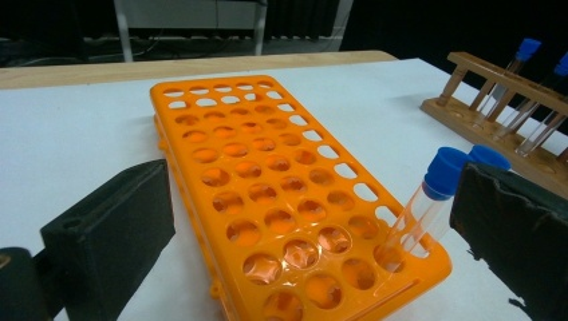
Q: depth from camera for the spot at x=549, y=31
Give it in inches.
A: Looks like 31.4 in.
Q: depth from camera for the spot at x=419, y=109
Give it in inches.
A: Looks like 16.9 in.
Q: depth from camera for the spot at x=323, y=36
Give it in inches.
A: Looks like 100.8 in.
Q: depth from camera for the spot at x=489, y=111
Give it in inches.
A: Looks like 15.6 in.
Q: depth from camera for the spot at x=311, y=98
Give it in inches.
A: Looks like 15.5 in.
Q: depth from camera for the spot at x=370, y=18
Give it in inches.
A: Looks like 53.7 in.
